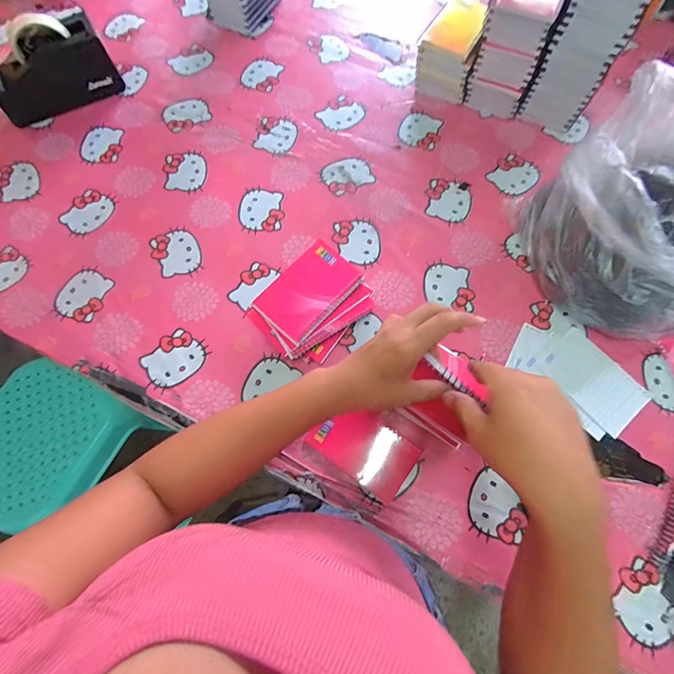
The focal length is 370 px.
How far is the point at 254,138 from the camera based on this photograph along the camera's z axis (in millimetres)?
657

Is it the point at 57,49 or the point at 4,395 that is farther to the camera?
the point at 4,395

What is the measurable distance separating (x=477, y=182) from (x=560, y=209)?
0.154 metres

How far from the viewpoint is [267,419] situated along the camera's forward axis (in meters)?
0.318

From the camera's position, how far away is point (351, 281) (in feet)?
1.624

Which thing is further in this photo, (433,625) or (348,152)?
(348,152)

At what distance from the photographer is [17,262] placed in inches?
23.17

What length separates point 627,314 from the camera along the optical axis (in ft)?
1.487

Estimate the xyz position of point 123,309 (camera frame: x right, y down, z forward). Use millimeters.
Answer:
(-310, -40, 548)

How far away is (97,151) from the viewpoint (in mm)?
659

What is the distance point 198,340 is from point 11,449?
0.547m

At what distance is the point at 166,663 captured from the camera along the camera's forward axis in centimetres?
15.5

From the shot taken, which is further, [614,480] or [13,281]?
[13,281]

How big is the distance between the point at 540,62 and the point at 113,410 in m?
0.985

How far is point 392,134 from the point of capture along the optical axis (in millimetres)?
650

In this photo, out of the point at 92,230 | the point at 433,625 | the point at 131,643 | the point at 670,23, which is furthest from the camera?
the point at 670,23

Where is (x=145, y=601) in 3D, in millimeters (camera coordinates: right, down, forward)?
(-89, 123, 173)

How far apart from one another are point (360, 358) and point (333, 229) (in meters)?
0.324

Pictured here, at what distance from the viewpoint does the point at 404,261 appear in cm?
56.0

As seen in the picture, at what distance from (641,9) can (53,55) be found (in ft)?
2.869

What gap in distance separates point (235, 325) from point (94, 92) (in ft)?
1.746

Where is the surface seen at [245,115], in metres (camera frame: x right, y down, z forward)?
(-0.163, -0.395, 0.671)

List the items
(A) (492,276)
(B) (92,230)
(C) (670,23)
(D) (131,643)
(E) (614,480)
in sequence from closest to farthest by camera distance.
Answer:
(D) (131,643), (E) (614,480), (A) (492,276), (B) (92,230), (C) (670,23)
